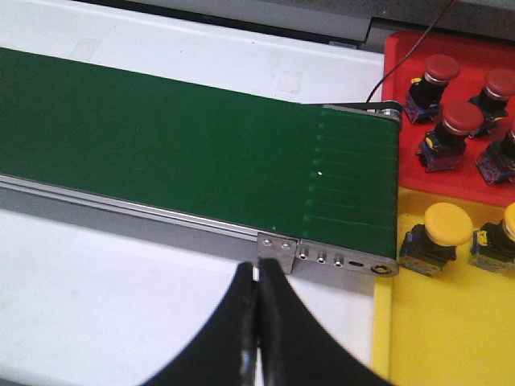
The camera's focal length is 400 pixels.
[request] In the direction the gripper is pointing, would moving 8 centimetres leave the fingertips short of the yellow tray located at [444, 327]?
1: No
2: Yes
[reply] 2
[request] In this wrist photo, which way must the yellow tray located at [444, 327] be shifted sideways to sit at the horizontal centre?
1: right
2: left
[reply] 2
[request] Is the straight-line distance from the robot's fingertips to the yellow button located at [447, 223] more than 20 centimetres?
1: No
2: Yes
[reply] 2
[request] Looking at this image, would you say the red button located at [442, 67] sits within 20 centimetres of the gripper's fingertips in a direct line?
1: Yes
2: No
[reply] 2
[request] Quick one: in the image, is the yellow tray located at [444, 327] down or up from the yellow button located at [447, 223]?
1: down
2: up
[reply] 1
